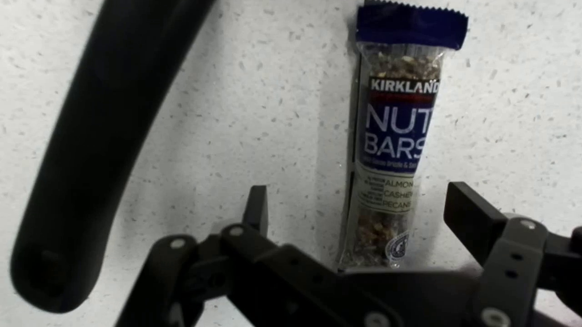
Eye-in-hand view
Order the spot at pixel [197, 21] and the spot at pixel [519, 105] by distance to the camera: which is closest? the spot at pixel [197, 21]
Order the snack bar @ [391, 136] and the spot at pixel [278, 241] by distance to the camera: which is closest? the snack bar @ [391, 136]
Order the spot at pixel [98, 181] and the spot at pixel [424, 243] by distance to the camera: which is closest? the spot at pixel [98, 181]
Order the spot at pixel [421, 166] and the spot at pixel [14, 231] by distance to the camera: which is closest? the spot at pixel [421, 166]
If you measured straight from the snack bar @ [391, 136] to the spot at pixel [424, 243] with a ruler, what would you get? 88 millimetres
